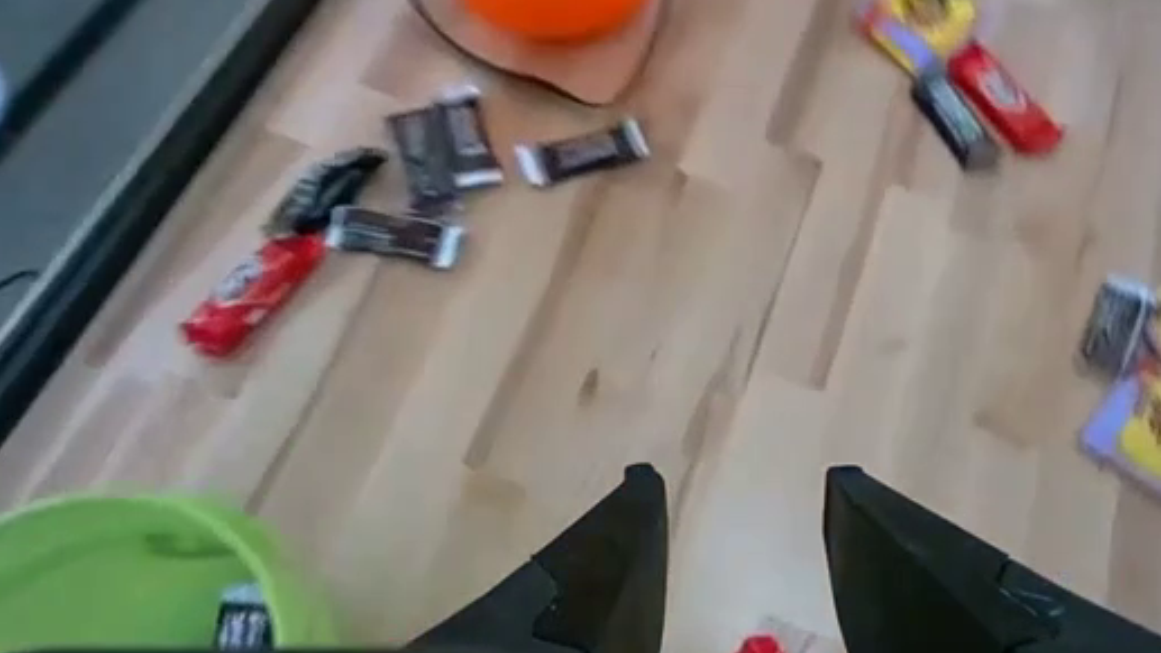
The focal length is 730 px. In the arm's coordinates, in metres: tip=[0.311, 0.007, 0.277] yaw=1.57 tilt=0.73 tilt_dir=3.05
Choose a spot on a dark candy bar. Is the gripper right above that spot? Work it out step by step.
Dark candy bar: pixel (609, 149)
Going straight down, the gripper lands at: (659, 614)
Offset right in the picture: about -0.036 m
Offset up in the picture: about 0.282 m
Picture right, in the arm's axes = (cos(yaw), sin(yaw)) = (cos(1.57), sin(1.57)) = (0.001, 1.000)
Picture up, in the arm's axes = (-sin(yaw), cos(yaw)) = (-1.000, 0.001)
Move = offset right * picture right + offset up * picture up = -0.036 * (0.001, 1.000) + 0.282 * (-1.000, 0.001) = (-0.282, -0.036) m
Goal = tip + move = (0.311, 0.007) + (-0.282, -0.036) = (0.029, -0.029) m
Length of the move = sqrt((-0.282)^2 + (-0.036)^2) = 0.284 m
Lined up (within 0.02 m)? 0.284 >= 0.02, so no
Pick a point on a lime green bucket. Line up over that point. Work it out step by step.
Lime green bucket: pixel (104, 573)
Going straight down, the gripper lands at: (659, 614)
Offset right in the picture: about -0.244 m
Offset up in the picture: about 0.012 m
Picture right, in the arm's axes = (cos(yaw), sin(yaw)) = (cos(1.57), sin(1.57)) = (0.001, 1.000)
Picture up, in the arm's axes = (-sin(yaw), cos(yaw)) = (-1.000, 0.001)
Move = offset right * picture right + offset up * picture up = -0.244 * (0.001, 1.000) + 0.012 * (-1.000, 0.001) = (-0.012, -0.244) m
Goal = tip + move = (0.311, 0.007) + (-0.012, -0.244) = (0.299, -0.237) m
Length of the move = sqrt((-0.012)^2 + (-0.244)^2) = 0.244 m
Lined up already (within 0.02 m)? 0.244 >= 0.02, so no
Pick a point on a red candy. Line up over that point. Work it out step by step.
Red candy: pixel (268, 274)
Going straight down, the gripper lands at: (659, 614)
Offset right in the picture: about -0.226 m
Offset up in the picture: about 0.181 m
Picture right, in the arm's axes = (cos(yaw), sin(yaw)) = (cos(1.57), sin(1.57)) = (0.001, 1.000)
Picture up, in the arm's axes = (-sin(yaw), cos(yaw)) = (-1.000, 0.001)
Move = offset right * picture right + offset up * picture up = -0.226 * (0.001, 1.000) + 0.181 * (-1.000, 0.001) = (-0.181, -0.226) m
Goal = tip + move = (0.311, 0.007) + (-0.181, -0.226) = (0.130, -0.219) m
Length of the move = sqrt((-0.181)^2 + (-0.226)^2) = 0.290 m
Lined up already (within 0.02 m)? 0.290 >= 0.02, so no
